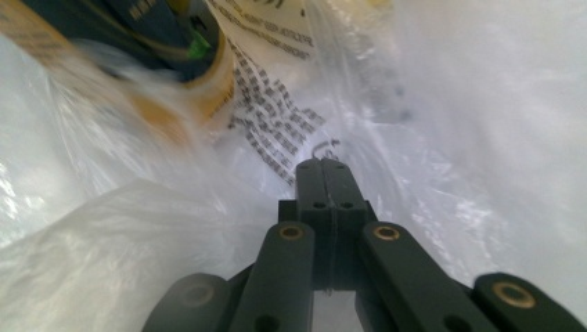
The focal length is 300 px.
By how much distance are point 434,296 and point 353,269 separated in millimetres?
30

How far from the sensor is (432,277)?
5.7 cm

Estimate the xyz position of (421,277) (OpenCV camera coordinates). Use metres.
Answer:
(0.025, 0.021, 0.057)

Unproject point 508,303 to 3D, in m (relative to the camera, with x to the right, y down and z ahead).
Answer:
(0.037, 0.024, 0.051)

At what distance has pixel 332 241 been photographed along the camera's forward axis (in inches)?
3.21

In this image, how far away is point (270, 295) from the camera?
0.054m

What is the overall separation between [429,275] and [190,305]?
0.146 feet

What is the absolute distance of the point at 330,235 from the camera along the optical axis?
82mm

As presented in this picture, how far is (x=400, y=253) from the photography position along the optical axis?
0.064 m

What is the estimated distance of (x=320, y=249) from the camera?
0.082 m

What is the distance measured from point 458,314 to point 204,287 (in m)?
0.044

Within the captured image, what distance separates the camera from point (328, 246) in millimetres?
82

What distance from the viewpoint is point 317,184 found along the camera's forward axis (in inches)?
3.67

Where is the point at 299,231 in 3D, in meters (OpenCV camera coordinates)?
(0.002, 0.016, 0.071)

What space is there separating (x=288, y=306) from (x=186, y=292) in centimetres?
1.9

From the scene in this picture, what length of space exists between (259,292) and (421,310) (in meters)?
0.028

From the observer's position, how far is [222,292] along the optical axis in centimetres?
5.5
